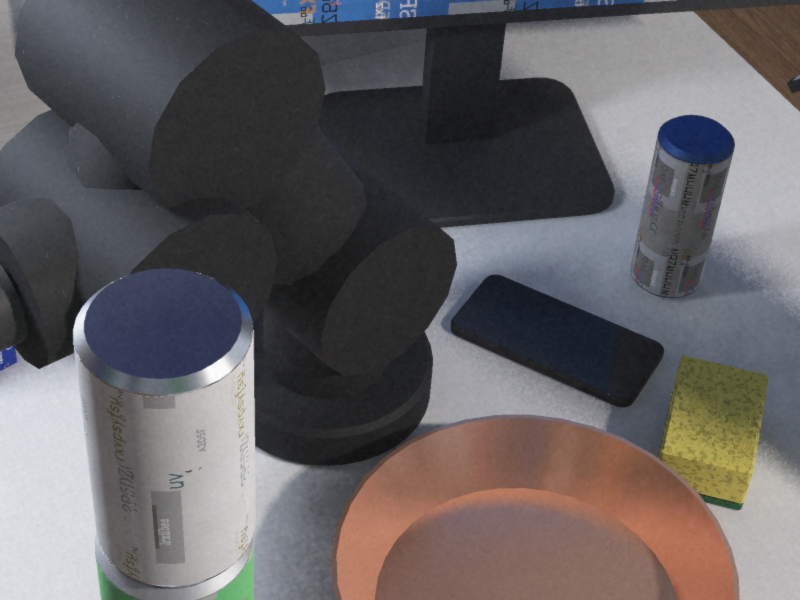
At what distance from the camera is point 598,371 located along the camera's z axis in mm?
1129

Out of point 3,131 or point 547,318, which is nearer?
point 547,318

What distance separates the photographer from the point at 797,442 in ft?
3.616

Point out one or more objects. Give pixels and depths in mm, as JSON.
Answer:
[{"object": "sponge", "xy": [714, 429], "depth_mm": 1053}, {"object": "can", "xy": [169, 424], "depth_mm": 593}]

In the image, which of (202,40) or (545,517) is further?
(545,517)

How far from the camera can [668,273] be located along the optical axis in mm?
1176

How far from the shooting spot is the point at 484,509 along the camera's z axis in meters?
1.041

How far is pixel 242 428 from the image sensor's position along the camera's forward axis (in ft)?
2.039

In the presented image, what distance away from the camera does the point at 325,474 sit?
106.0cm

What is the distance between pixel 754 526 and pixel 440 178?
0.380 m

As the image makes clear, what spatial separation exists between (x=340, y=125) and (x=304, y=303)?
368 millimetres

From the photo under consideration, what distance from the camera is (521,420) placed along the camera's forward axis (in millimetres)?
1044

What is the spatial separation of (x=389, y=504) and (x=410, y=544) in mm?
29

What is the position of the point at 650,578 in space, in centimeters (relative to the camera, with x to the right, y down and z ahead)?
(15.5, 17.2, 100.8)

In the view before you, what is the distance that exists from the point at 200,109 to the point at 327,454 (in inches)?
13.11

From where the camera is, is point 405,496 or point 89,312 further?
point 405,496

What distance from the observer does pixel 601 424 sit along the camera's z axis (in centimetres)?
110.4

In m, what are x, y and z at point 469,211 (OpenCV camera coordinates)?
(0.053, -0.067, 1.242)
